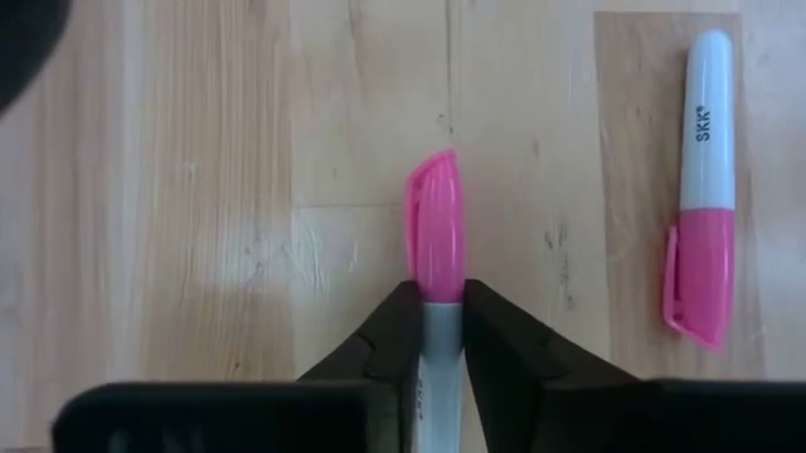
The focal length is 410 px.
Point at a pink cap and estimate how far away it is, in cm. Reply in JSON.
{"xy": [435, 209], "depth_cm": 9.7}
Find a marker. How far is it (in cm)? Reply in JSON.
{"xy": [698, 285], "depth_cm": 10.2}
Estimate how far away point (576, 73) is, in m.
0.11
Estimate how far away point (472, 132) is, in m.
0.11
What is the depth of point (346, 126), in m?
0.10
